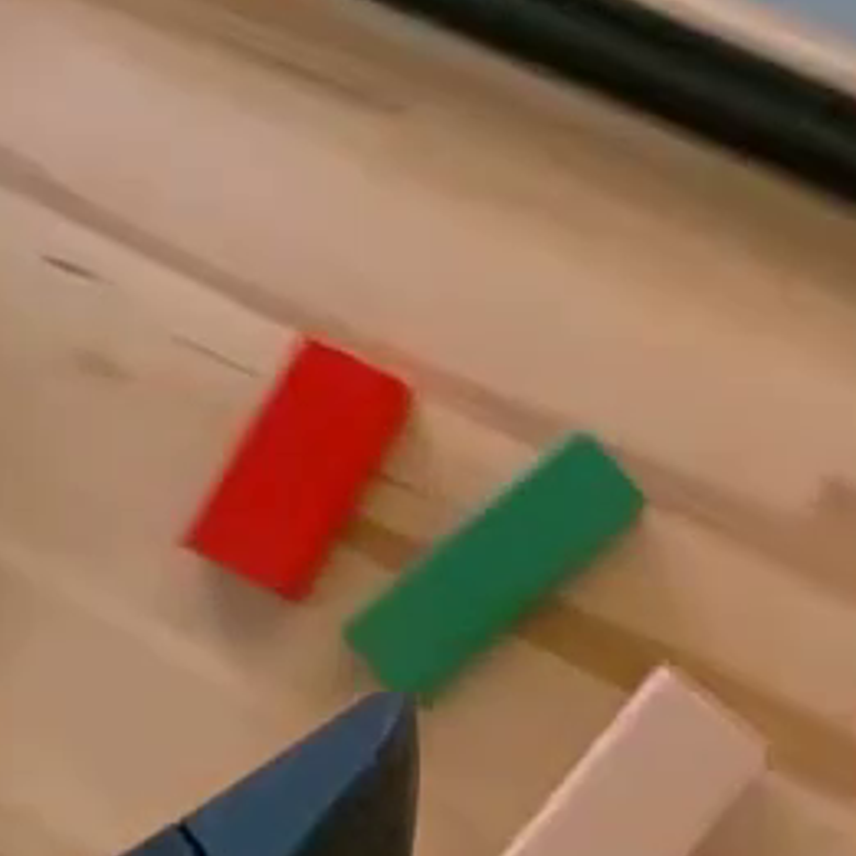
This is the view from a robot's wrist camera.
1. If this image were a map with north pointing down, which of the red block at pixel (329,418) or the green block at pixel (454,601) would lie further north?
the green block
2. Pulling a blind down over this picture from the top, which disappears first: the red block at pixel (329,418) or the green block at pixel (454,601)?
the red block
